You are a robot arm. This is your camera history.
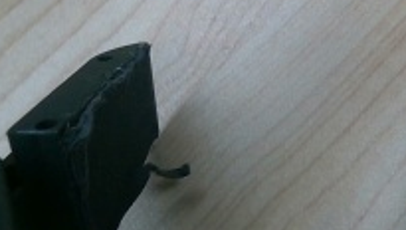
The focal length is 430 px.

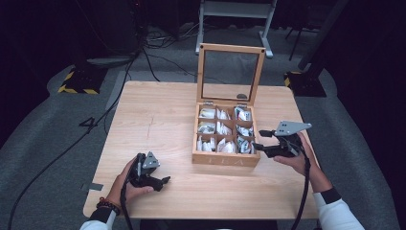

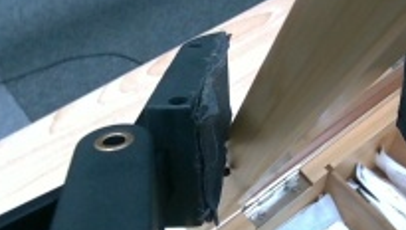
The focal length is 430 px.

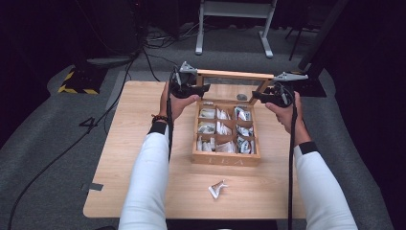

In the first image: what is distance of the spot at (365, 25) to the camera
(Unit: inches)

The camera depth at the spot at (365, 25) is 4.2 inches.

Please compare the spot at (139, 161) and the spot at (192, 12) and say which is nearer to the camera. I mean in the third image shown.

Between the spot at (139, 161) and the spot at (192, 12), the lens is nearest to the spot at (139, 161).

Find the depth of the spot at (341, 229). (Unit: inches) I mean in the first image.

The spot at (341, 229) sits 3.7 inches from the camera.

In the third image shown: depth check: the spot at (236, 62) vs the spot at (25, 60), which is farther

Between the spot at (236, 62) and the spot at (25, 60), the object deeper in the scene is the spot at (25, 60).

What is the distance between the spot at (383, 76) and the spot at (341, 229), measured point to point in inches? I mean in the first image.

From the spot at (383, 76) to the spot at (341, 229) it is 1.5 inches.

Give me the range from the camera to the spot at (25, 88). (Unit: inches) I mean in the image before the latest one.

Along the camera's viewing axis, the spot at (25, 88) is 51.7 inches out.

